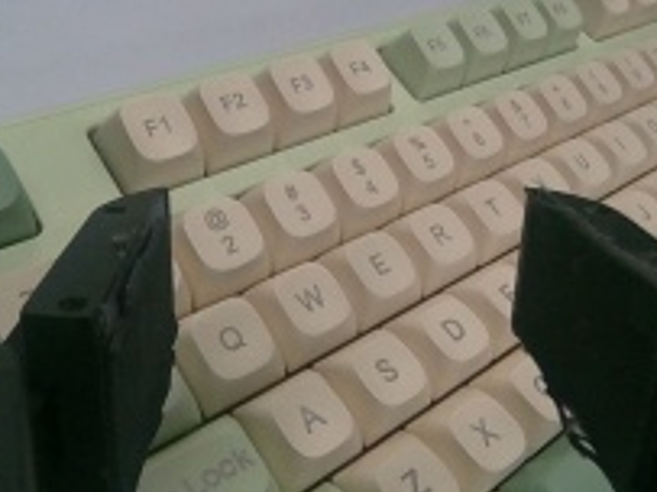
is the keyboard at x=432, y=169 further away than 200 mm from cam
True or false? false
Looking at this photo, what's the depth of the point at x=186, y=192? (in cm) 14.4
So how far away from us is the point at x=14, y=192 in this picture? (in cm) 12.1
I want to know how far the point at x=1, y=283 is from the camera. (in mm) 112
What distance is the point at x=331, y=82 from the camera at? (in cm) 17.0
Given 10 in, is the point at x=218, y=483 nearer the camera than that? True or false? true
